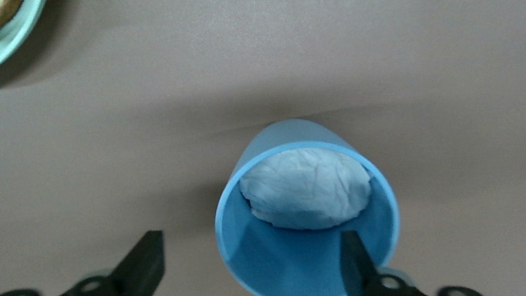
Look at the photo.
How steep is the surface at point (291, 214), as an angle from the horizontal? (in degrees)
13
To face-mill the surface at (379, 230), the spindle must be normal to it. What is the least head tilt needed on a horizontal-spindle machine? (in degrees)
2
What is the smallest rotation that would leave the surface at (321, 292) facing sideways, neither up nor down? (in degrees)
0
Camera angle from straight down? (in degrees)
16
